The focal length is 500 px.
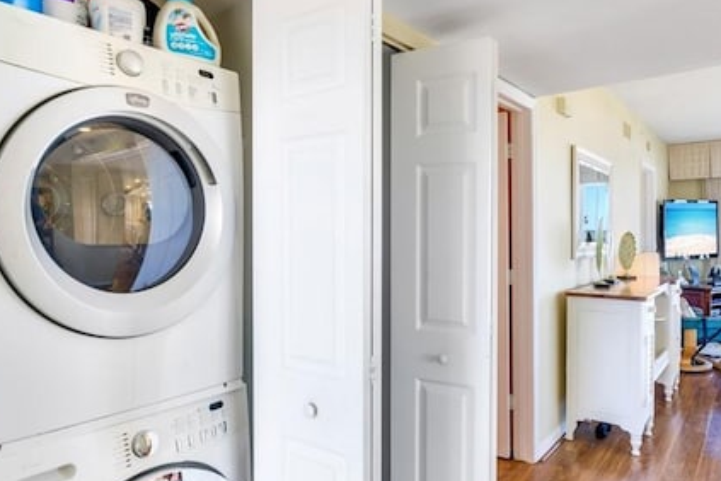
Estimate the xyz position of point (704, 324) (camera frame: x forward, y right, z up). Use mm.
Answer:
(4730, 3235, -794)

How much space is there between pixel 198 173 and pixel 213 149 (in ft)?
0.23

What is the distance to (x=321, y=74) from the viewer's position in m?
1.18

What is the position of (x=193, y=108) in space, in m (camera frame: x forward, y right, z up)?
(1.23, -0.41, 0.32)

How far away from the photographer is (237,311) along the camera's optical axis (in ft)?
4.33

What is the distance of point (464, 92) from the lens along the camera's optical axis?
1704mm

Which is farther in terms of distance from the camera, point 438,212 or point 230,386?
point 438,212

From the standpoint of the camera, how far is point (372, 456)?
1.15m

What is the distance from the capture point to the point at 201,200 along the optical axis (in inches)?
49.6

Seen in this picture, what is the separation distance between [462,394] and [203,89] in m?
1.26

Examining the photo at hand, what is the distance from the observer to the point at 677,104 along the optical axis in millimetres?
4682

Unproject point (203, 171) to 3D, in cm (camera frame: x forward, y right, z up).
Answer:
(125, -39, 17)

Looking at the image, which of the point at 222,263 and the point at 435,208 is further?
the point at 435,208

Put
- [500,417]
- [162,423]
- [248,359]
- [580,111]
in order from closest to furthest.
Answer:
[162,423], [248,359], [500,417], [580,111]

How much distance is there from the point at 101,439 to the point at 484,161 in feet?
4.34

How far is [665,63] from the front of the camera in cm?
234

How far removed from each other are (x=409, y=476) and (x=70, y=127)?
5.11ft

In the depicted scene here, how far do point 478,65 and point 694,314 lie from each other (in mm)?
4732

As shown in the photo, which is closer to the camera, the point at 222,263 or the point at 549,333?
the point at 222,263

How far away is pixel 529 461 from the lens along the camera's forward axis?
2827 mm

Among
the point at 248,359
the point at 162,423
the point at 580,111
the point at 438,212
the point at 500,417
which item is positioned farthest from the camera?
the point at 580,111

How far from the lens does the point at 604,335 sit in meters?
3.05

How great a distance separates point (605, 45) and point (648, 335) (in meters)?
1.82
